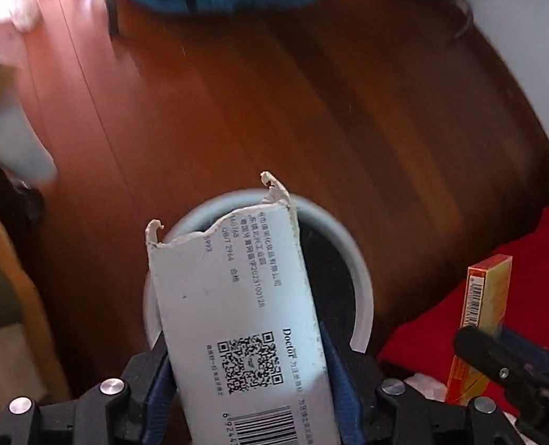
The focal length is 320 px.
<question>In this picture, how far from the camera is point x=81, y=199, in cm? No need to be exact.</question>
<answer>54 centimeters</answer>
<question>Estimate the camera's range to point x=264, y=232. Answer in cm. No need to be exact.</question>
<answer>10 centimeters</answer>
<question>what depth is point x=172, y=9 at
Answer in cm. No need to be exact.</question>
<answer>63 centimeters</answer>
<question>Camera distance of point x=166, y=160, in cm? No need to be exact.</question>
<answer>61 centimeters</answer>
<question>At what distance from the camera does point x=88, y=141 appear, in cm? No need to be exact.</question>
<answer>57 centimeters</answer>
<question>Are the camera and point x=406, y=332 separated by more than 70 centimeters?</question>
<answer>no</answer>
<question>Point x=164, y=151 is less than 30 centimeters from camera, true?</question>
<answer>no</answer>
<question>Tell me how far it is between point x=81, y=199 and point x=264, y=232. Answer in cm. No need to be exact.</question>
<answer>58 centimeters</answer>
